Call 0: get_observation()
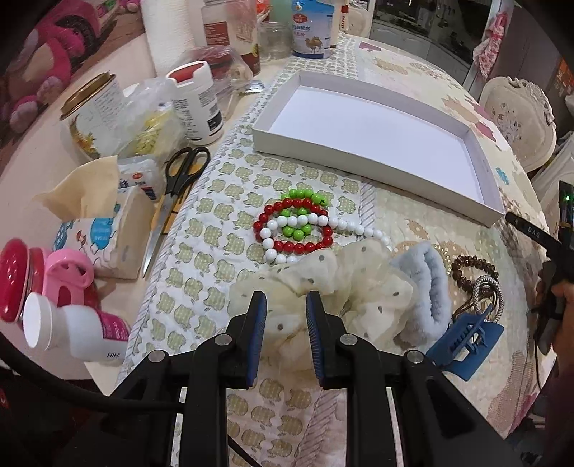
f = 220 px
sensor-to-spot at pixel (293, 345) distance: 13.1 cm.
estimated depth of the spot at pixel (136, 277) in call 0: 18.4 cm.
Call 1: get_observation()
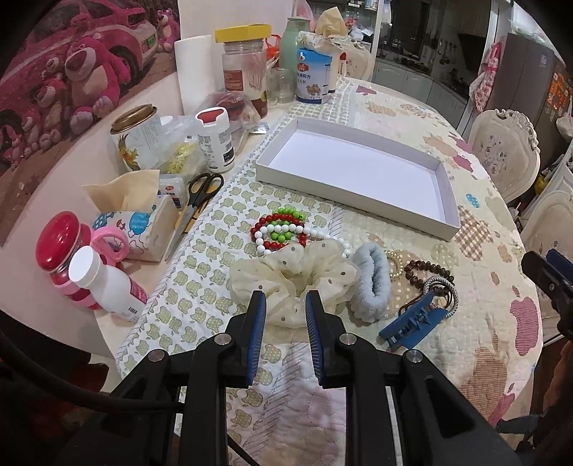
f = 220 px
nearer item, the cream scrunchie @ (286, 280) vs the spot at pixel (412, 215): The cream scrunchie @ (286, 280).
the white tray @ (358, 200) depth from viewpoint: 29.9 cm.
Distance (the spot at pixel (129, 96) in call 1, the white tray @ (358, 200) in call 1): 42.1 cm.
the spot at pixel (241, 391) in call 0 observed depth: 14.2 cm.
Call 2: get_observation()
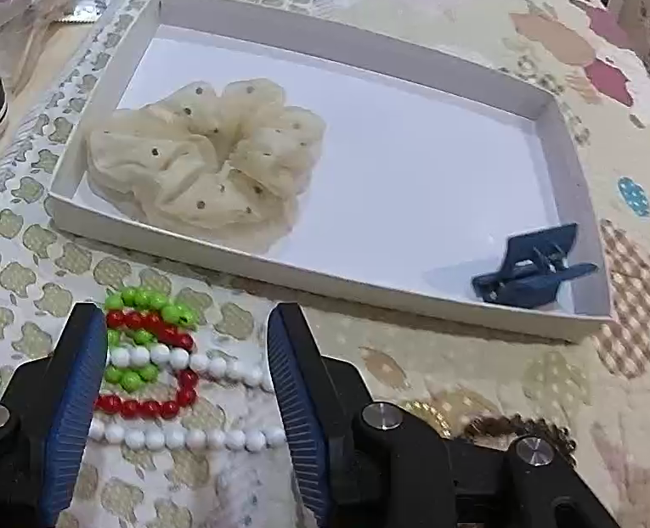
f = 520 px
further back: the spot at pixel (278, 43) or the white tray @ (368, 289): The spot at pixel (278, 43).
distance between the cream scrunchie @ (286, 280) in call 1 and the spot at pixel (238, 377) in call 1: 15.7 cm.
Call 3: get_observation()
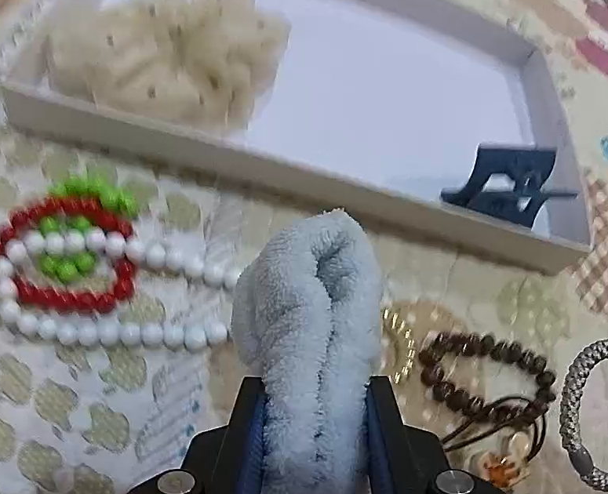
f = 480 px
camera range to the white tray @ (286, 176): 22.7 cm.
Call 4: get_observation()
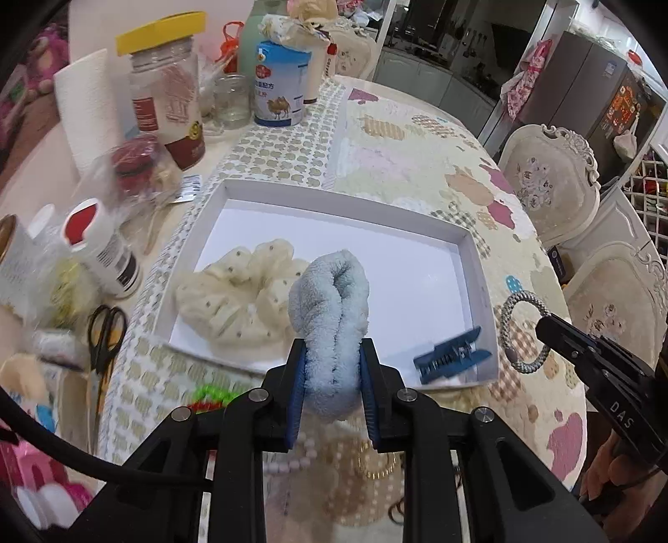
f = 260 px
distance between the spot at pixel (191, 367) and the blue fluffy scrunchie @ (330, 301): 17.1 cm.
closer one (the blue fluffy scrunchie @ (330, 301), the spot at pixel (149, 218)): The blue fluffy scrunchie @ (330, 301).
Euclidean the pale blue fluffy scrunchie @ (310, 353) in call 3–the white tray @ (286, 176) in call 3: 13.3 cm.
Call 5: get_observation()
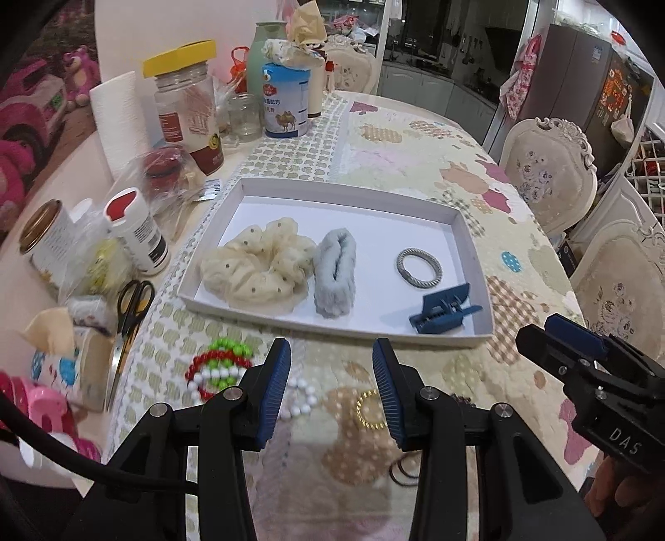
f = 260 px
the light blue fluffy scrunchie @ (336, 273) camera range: 23.9 cm.
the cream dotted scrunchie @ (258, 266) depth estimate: 25.8 cm.
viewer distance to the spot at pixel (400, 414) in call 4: 7.4 cm.
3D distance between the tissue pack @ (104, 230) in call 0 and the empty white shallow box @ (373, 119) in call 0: 37.3 cm.
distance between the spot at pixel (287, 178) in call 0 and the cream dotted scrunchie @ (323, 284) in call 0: 12.7 cm.
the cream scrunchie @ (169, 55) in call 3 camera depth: 23.1 cm.
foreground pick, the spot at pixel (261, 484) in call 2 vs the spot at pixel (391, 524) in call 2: The spot at pixel (391, 524) in call 2.
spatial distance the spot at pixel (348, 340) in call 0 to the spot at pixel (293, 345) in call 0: 6.6 cm.
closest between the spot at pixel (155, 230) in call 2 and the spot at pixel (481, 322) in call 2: The spot at pixel (155, 230) in call 2.
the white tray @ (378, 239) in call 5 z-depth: 33.2 cm.
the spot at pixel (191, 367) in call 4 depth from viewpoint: 20.0 cm.
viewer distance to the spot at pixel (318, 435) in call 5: 19.7 cm.
